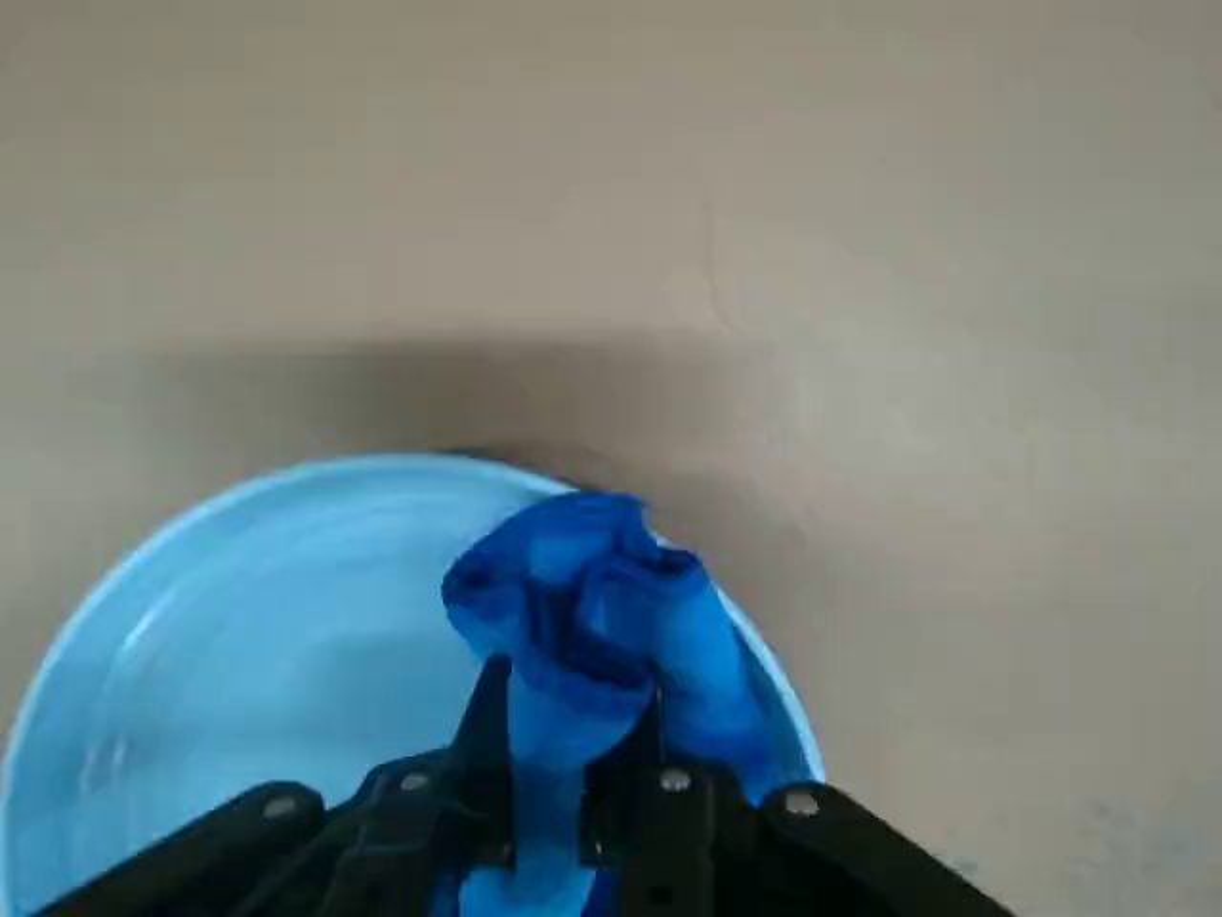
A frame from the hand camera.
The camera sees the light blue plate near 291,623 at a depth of 18.5 centimeters.
